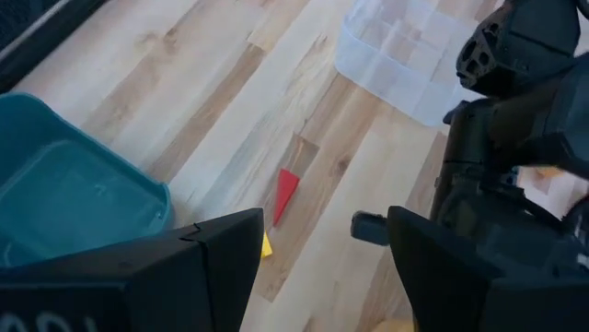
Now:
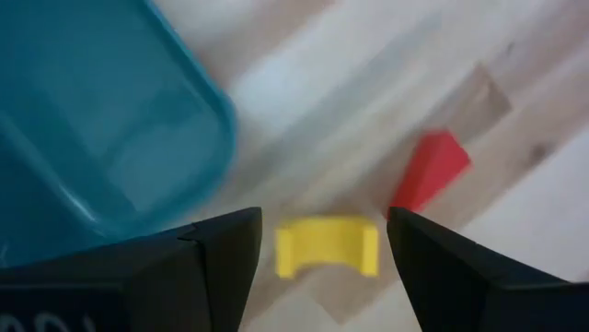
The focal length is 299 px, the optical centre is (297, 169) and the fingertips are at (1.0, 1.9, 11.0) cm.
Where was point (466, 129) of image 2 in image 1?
[299, 166]
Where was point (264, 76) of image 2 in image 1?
[185, 171]
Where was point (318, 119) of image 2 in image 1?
[220, 187]
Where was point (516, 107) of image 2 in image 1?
[321, 146]
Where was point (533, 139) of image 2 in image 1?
[337, 159]
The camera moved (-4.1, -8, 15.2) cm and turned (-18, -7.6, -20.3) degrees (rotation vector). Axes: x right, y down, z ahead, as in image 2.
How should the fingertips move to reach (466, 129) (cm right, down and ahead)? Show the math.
Same point in image 1: (299, 166)
Lens distortion: small
Without the rotation = (299, 166) rotated by (18, 7.6, 20.3) degrees = (358, 78)
Parallax in x = 358 − 466 = -108 px
Pixels from centre = 358 − 297 = 61 px
Depth = (focal length × move right − pixels from centre × move ahead) ÷ parallax = (299 × (-4.1) − 61 × 15.2) ÷ (-108) = (-1225.9 − 927.2) ÷ (-108) = -2153.1 ÷ (-108) = 19.9 cm
Right of the camera = (x − centre x) × depth ÷ focal length = (466 − 297) × 19.9 ÷ 299 = 11.2 cm
Down from the camera = (y − centre y) × depth ÷ focal length = (129 − 169) × 19.9 ÷ 299 = -2.7 cm
From the fingertips = (right, down, depth) − fingertips = (11.2, -2.7, 19.9) − (1.0, 1.9, 11.0) = (10.2, -4.6, 8.9) cm
Between the fingers? no
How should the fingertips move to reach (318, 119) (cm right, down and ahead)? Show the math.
Same point in image 1: (220, 187)
Lens distortion: small
Without the rotation = (220, 187) rotated by (18, 7.6, 20.3) degrees = (274, 72)
Parallax in y = 72 − 119 = -47 px
Pixels from centre = 72 − 169 = -97 px
Depth = (focal length × move down − pixels from centre × move ahead) ÷ parallax = (299 × (-8) − (-97) × 15.2) ÷ (-47) = (-2392 − (-1474.4)) ÷ (-47) = -917.6 ÷ (-47) = 19.5 cm
Right of the camera = (x − centre x) × depth ÷ focal length = (318 − 297) × 19.5 ÷ 299 = 1.4 cm
Down from the camera = (y − centre y) × depth ÷ focal length = (119 − 169) × 19.5 ÷ 299 = -3.3 cm
From the fingertips = (right, down, depth) − fingertips = (1.4, -3.3, 19.5) − (1.0, 1.9, 11.0) = (0.4, -5.2, 8.5) cm
Between the fingers? no
